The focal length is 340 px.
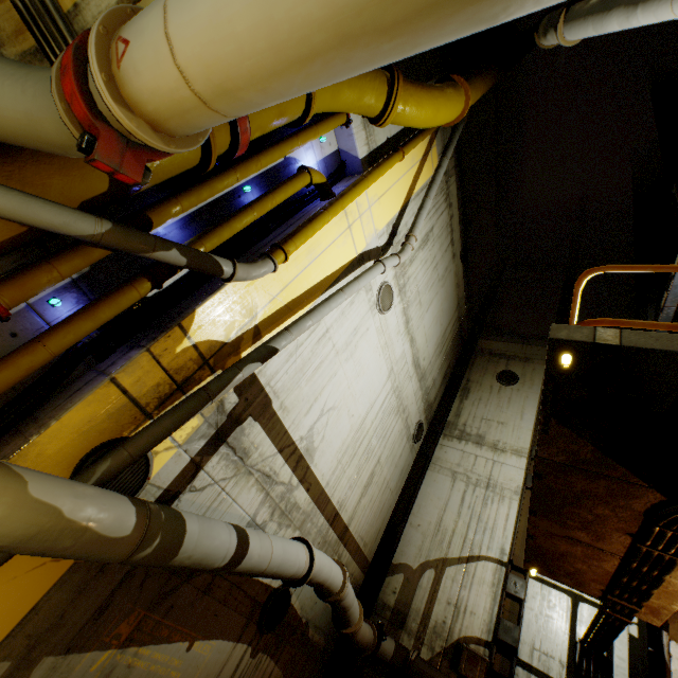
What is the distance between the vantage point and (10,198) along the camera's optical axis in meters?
2.52

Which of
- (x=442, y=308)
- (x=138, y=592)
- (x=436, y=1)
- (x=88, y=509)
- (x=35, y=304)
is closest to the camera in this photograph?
(x=436, y=1)

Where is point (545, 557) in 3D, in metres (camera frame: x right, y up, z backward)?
(3.66, -3.88, -6.02)

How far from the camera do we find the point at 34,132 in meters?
2.16

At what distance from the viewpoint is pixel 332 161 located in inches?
272

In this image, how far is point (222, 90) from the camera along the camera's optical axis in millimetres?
1451

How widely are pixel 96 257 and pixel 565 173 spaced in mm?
30805

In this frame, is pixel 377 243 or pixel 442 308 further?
pixel 442 308

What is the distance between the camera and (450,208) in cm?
1191

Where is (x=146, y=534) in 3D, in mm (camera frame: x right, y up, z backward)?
(-1634, -1661, -2881)

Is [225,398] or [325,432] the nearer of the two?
[225,398]

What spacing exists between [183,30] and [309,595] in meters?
9.18

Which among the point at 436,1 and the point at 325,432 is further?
the point at 325,432

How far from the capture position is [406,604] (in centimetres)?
916

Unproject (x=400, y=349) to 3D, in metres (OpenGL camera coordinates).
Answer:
(1.80, -0.29, -9.86)

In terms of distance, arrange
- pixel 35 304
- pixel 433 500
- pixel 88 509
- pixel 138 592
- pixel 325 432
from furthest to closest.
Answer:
1. pixel 433 500
2. pixel 325 432
3. pixel 138 592
4. pixel 35 304
5. pixel 88 509

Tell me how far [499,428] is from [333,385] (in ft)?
26.7

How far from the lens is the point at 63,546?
2.40 m

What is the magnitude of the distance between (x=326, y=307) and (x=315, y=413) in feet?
7.47

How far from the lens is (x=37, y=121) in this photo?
210 centimetres

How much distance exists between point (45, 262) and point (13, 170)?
0.79 metres

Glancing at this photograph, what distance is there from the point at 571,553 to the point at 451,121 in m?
8.86

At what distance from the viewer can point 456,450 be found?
1209cm
